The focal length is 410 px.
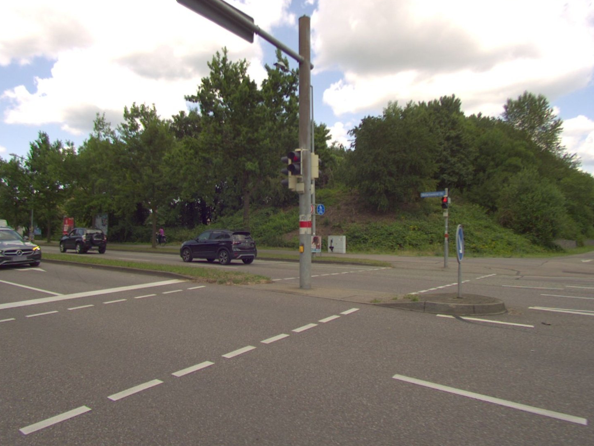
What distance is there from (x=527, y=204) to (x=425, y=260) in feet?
59.6

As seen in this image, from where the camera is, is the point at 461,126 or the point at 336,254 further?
the point at 461,126

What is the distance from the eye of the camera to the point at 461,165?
41.5m

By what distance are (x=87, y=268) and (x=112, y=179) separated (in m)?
24.0

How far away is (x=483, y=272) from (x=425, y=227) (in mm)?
13609

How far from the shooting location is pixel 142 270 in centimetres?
1171

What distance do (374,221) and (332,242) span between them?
20.0 ft

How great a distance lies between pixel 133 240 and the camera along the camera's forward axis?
43.2m

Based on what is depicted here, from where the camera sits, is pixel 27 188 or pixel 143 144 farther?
pixel 27 188

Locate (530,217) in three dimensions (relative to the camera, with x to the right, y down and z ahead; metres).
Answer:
(18.82, -0.49, 35.62)

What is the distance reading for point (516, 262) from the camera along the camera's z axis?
2238cm

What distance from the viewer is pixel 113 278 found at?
10960mm

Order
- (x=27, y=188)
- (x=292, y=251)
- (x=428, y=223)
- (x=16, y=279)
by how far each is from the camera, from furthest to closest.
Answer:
(x=27, y=188)
(x=428, y=223)
(x=292, y=251)
(x=16, y=279)

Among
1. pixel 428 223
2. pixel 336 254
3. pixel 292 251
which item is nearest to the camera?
pixel 336 254

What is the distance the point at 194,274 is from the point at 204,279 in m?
0.59

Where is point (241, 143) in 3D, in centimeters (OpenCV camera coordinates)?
(-355, -491, 2587)

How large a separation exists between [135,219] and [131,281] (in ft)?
134

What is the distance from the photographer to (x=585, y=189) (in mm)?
67376

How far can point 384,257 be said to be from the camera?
78.4 ft

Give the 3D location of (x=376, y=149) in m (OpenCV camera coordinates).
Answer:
(5.91, -5.40, 31.74)

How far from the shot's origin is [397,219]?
32.8 metres

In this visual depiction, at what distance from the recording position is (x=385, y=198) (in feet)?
107

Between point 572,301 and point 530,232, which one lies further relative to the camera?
point 530,232
